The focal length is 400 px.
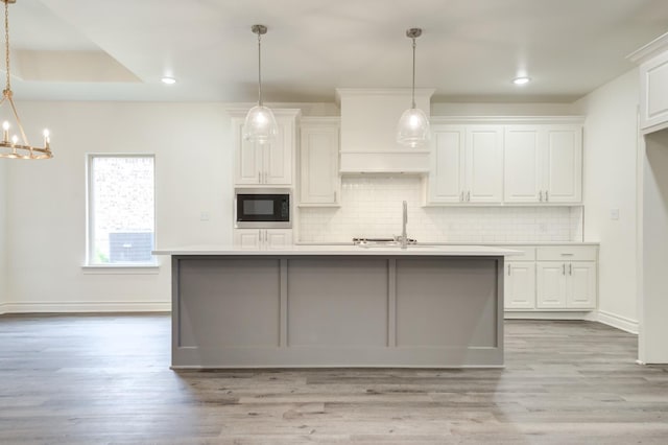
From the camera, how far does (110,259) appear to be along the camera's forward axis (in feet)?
17.5

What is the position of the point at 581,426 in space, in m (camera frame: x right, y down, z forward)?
(1.39, 1.14, 2.25)

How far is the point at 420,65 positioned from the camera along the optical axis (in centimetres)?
403

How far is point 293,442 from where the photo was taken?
2080mm

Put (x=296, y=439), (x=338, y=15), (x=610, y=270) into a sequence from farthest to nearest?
(x=610, y=270), (x=338, y=15), (x=296, y=439)

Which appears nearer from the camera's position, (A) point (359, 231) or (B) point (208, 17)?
(B) point (208, 17)

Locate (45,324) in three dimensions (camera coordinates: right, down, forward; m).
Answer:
(-3.27, 1.15, 4.54)

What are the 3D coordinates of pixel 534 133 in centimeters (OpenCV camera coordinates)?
(250, -111, 499)

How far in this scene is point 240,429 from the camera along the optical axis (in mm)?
2199

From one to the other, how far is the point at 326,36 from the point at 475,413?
3.02 metres

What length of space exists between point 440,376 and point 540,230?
125 inches

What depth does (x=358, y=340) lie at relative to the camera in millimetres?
3162

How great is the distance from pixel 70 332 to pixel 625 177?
6.11 meters

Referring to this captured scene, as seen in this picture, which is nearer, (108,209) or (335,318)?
(335,318)

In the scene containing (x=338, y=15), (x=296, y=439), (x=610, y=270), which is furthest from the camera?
(x=610, y=270)

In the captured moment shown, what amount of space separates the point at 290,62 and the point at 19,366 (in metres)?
3.52

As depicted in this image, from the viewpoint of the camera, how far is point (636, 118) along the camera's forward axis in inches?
164

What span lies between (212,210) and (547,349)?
412cm

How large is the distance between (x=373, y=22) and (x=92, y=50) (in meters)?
3.26

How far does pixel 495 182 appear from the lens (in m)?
5.02

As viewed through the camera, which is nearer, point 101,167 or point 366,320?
point 366,320

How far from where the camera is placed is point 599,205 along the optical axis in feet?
15.5

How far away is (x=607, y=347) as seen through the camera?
12.2 feet
